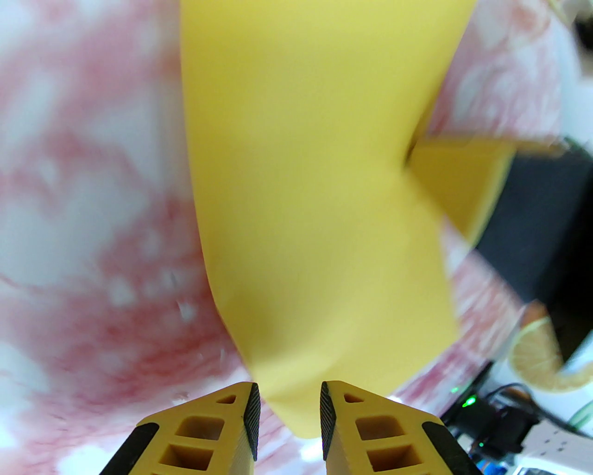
Q1. Which is closest to the camera between the point at column 459, row 80 and the point at column 203, row 60? Answer in a sentence.
A1. Comparing the point at column 459, row 80 and the point at column 203, row 60, the smaller distance from the camera belongs to the point at column 203, row 60.

Q2. Which is closest to the camera between the point at column 226, row 113 and the point at column 385, row 83? Answer in a sentence.
A2. Comparing the point at column 226, row 113 and the point at column 385, row 83, the smaller distance from the camera belongs to the point at column 226, row 113.

Q3. If you stretched a string from the point at column 385, row 83 straight to the point at column 226, row 113, how long would it be? Measure in inches. Answer in a sentence.
A3. Measured in 3D, the distance from the point at column 385, row 83 to the point at column 226, row 113 is 2 inches.

Q4. How far away from the viewer does the point at column 234, row 126 sit? Measure in inches. Answer in a sentence.
A4. The distance between the lens and the point at column 234, row 126 is 3 inches.

Q5. Estimate how far from the lens the point at column 68, row 268 is. Measure in inches. Answer in a sentence.
A5. Looking through the camera, the point at column 68, row 268 is about 2 inches away.

Q6. Say the depth of the point at column 531, row 216. Measure in inches. Answer in a sentence.
A6. The distance from the camera to the point at column 531, row 216 is 3 inches.

